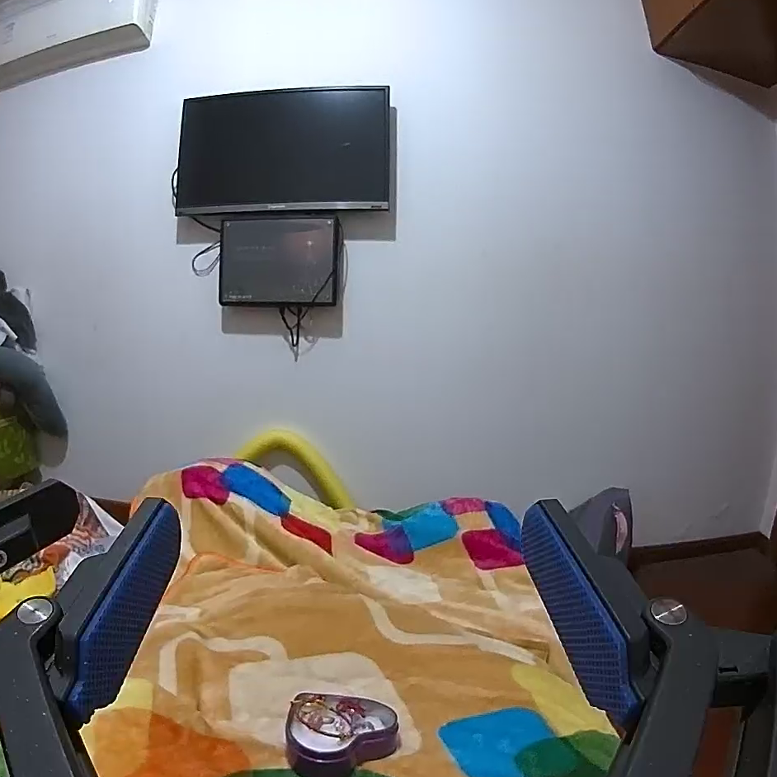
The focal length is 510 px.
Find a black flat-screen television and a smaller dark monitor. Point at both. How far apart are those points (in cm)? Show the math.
Black flat-screen television: at (284, 152), depth ≈ 156.7 cm
Smaller dark monitor: at (280, 261), depth ≈ 161.0 cm
Offset in the image plane ≈ 36.9 cm
Depth offset = 161.0 - 156.7 = 4.3 cm
Total distance = √(offset in the image plane² + depth offset²) = √(36.9² + 4.3²) = 37.1 cm
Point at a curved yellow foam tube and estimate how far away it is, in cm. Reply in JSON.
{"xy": [297, 453], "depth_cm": 171.3}
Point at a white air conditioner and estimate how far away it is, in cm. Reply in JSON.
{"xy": [70, 32], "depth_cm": 150.0}
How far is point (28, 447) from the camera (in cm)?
174.1
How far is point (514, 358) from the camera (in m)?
1.65
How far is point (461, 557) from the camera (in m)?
0.89
